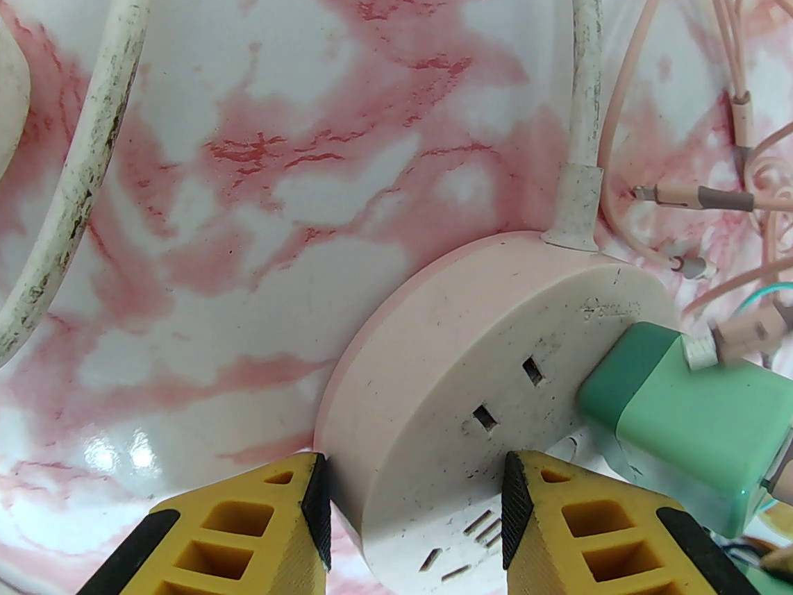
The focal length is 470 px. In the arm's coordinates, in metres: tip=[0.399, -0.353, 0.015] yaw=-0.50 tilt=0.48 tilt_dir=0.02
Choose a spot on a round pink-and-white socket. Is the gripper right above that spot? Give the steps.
Round pink-and-white socket: at (469, 362)
Spot straight below the gripper: (388, 457)
Error right in the picture ≈ 0.008 m
Error up in the picture ≈ 0.028 m
Picture right, in the arm's axes = (cos(yaw), sin(yaw)) = (cos(-0.50), sin(-0.50)) = (0.878, -0.479)
Picture up, in the arm's axes = (-sin(yaw), cos(yaw)) = (0.479, 0.878)
Move = error right * picture right + error up * picture up = 0.008 * (0.878, -0.479) + 0.028 * (0.479, 0.878) = (0.020, 0.021) m
New position = tip + move = (0.399, -0.353) + (0.020, 0.021) = (0.419, -0.332) m
Distance to move = sqrt(0.020^2 + 0.021^2) = 0.029 m
Lined up (within 0.02 m)? 0.029 >= 0.02, so no
